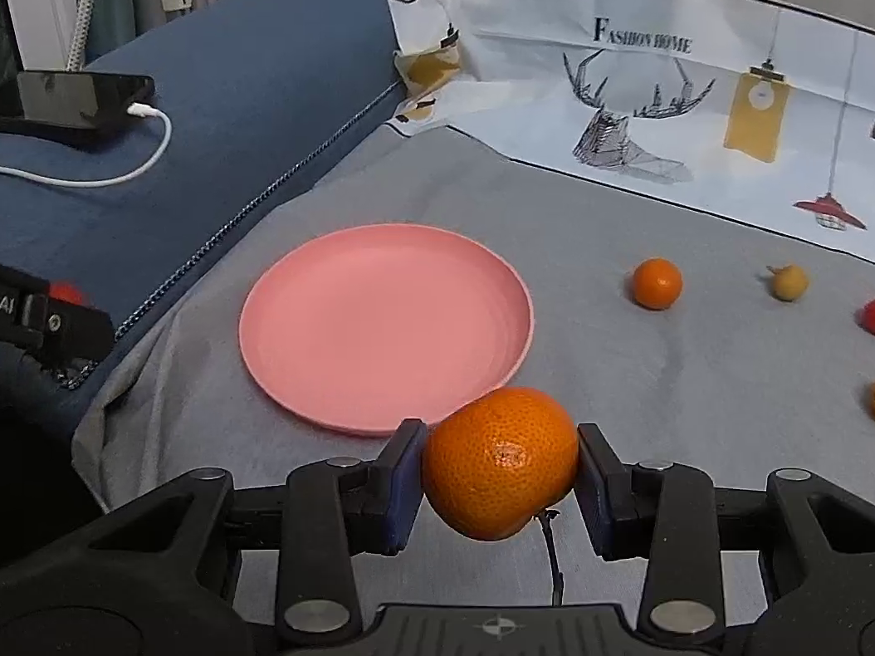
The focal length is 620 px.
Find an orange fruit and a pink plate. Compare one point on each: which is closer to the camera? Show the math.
Orange fruit: at (500, 459), depth ≈ 11.8 cm
Pink plate: at (371, 328), depth ≈ 42.8 cm
Comparison: 11.8 < 42.8
Closer to the camera: orange fruit
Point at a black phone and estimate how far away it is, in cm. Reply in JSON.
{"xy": [66, 107], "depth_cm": 33.8}
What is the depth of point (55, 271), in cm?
30.4
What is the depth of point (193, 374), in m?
0.377
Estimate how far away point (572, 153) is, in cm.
63.4
